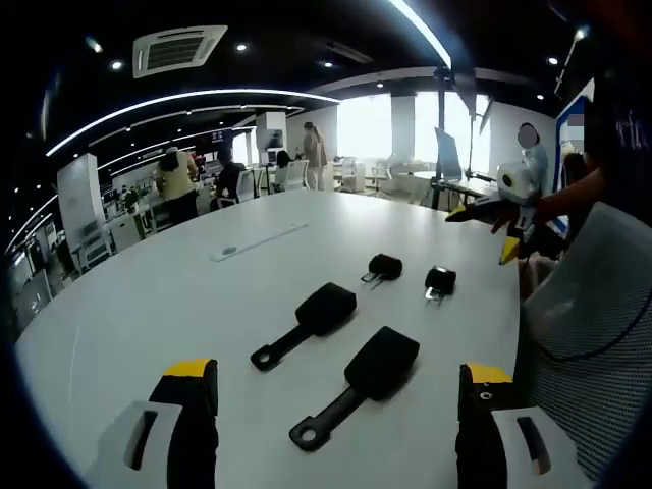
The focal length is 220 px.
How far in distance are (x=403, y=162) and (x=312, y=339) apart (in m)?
4.56

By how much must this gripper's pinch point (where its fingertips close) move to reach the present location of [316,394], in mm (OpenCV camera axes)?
(-24, 80, 76)

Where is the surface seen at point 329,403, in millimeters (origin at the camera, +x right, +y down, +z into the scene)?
(-7, 143, 181)

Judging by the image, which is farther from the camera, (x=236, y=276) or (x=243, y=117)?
(x=243, y=117)

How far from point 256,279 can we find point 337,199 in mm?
662

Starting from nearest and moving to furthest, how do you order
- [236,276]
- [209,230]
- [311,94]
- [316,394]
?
[316,394], [236,276], [209,230], [311,94]

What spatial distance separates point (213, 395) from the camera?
0.07 metres

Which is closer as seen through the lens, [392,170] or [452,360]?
[452,360]

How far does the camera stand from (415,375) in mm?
207

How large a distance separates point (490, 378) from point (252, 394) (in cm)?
21.7

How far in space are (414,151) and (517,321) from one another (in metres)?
4.44

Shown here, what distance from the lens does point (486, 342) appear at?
0.23 meters

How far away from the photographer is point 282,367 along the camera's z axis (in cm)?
22.2

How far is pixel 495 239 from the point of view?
536 mm

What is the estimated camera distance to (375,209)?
785mm

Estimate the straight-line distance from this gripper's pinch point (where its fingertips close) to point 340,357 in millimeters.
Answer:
132

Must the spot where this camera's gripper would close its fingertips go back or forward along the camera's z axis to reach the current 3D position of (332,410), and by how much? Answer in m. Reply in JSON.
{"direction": "forward", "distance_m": 0.056}

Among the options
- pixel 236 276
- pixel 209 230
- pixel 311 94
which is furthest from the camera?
pixel 311 94

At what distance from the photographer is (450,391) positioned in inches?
7.08

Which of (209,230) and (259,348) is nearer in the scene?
(259,348)

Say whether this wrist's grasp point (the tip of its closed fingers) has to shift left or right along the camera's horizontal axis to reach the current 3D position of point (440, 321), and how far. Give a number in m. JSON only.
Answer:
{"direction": "right", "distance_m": 0.146}

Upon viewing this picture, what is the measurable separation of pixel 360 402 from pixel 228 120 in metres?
7.32

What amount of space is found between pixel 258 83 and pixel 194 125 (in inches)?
113.82

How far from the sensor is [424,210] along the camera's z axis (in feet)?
2.59

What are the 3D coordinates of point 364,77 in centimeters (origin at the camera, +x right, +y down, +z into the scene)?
(55.2, -362.7, 315.4)

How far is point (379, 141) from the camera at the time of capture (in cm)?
419.9

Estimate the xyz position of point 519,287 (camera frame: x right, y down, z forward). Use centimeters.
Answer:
(37.3, 5.7, 32.4)
